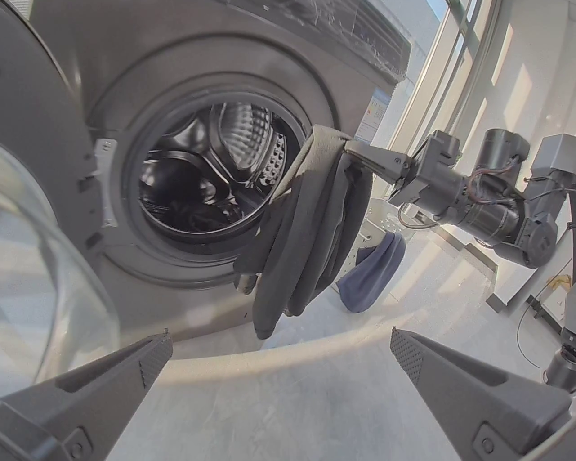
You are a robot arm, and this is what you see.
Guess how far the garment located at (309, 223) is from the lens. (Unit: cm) ~25.9 centimetres.
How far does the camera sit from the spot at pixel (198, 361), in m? ~0.544 metres.
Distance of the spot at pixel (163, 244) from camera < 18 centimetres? Nope.
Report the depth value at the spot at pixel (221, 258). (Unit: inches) ~17.8 inches.
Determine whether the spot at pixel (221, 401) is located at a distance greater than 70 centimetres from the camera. Nope.
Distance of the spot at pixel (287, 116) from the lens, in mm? ~333 millimetres.
